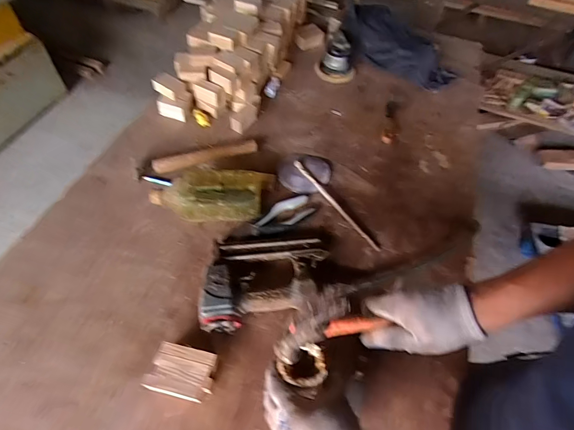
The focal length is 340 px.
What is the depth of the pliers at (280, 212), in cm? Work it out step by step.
Edge pixels: (252, 232), (309, 196)
Actual size across the view ≈ 13.8 cm
Size in the image = √((309 − 252)² + (232 − 196)²) = 67 px
Depth = focal length × actual size / size in the image = 340 × 13.8 / 67 = 70.0 cm
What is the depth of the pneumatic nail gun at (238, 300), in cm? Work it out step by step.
Edge pixels: (201, 288), (317, 288)
Actual size across the view ≈ 20.4 cm
Size in the image = 317 − 201 = 116 px
Depth = focal length × actual size / size in the image = 340 × 20.4 / 116 = 59.8 cm
